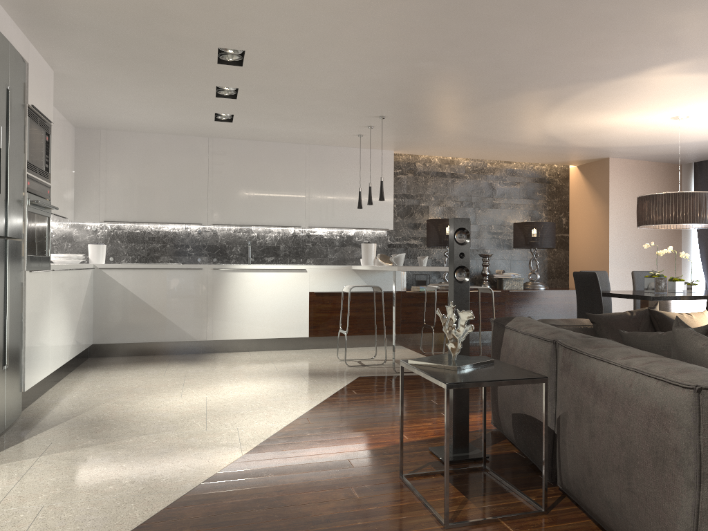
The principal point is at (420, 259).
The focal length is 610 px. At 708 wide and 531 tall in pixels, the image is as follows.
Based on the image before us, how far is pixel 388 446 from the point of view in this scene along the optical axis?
3.41 metres

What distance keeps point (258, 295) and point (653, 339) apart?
17.3 feet

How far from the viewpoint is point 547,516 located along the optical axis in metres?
2.47

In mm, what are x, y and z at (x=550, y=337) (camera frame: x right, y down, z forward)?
(616, 374, 2904)

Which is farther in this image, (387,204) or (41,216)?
(387,204)

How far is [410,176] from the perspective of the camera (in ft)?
27.4

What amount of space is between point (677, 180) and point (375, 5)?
663cm

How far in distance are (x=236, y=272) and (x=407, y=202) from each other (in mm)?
2565

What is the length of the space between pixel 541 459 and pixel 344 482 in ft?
3.06

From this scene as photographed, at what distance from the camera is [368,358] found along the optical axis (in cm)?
657

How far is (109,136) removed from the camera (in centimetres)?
682

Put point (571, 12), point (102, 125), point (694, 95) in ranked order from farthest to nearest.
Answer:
1. point (102, 125)
2. point (694, 95)
3. point (571, 12)

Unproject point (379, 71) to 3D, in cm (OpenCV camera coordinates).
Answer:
(-32, -144, 467)

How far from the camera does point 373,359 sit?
6.49m

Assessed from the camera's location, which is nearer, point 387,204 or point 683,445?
point 683,445

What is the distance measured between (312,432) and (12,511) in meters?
1.57

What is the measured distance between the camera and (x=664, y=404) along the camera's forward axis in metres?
1.88

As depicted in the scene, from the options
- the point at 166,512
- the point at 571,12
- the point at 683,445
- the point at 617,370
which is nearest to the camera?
the point at 683,445

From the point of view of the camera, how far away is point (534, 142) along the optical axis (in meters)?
7.30

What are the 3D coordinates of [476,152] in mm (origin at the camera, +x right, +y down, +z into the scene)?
(736, -1407, 8000)

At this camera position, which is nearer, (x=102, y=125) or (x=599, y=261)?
(x=102, y=125)

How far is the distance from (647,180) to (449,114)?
12.8ft

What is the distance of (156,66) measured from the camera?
460 cm
